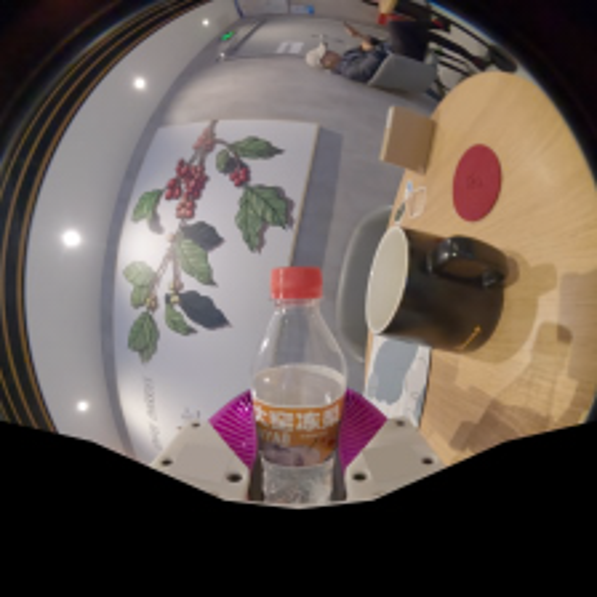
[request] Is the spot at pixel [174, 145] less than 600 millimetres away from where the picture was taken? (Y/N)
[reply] N
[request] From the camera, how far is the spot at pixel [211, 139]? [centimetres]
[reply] Approx. 116.3 centimetres
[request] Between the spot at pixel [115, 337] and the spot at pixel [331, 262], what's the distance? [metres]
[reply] Approx. 1.609 metres
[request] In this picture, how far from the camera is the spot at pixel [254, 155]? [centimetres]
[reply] Approx. 116.6 centimetres
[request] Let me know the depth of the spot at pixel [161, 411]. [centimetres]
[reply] Approx. 133.4 centimetres
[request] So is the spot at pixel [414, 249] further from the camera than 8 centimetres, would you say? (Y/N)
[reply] Y
